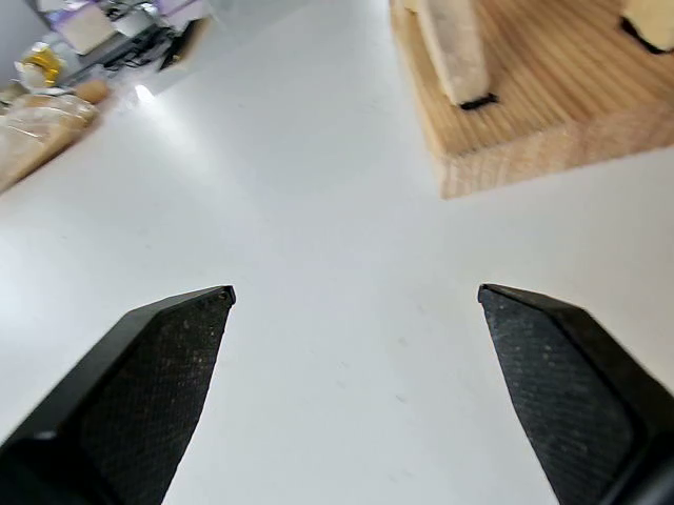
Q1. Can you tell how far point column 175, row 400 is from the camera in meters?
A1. 0.069

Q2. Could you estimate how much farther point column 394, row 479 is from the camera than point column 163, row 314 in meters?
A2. 0.046

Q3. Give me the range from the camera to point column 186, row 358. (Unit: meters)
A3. 0.075

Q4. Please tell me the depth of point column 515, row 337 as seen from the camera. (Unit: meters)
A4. 0.080

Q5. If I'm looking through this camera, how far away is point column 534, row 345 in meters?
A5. 0.071

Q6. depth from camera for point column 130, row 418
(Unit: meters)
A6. 0.057

